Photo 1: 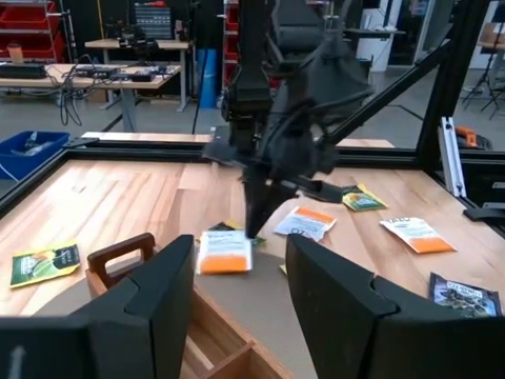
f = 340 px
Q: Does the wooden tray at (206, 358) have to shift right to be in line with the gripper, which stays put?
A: yes
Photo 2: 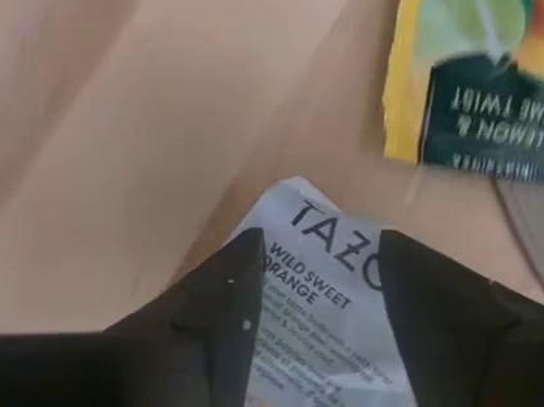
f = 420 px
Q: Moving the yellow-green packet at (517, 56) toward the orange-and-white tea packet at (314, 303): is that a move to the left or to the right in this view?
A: left
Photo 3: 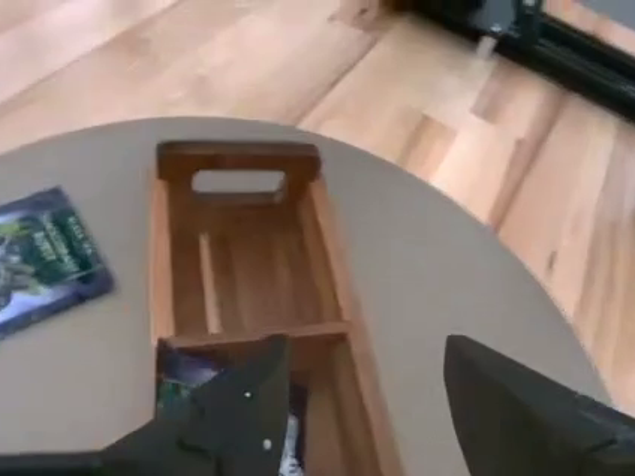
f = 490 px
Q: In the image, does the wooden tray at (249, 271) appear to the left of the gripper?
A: yes
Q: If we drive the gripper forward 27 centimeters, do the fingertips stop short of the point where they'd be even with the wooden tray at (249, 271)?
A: no
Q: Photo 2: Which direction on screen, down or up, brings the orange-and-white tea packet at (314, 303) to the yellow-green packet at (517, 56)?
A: up
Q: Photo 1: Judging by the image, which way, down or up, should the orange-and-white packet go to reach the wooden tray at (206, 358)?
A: down
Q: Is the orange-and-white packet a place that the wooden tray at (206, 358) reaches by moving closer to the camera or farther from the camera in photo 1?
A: farther
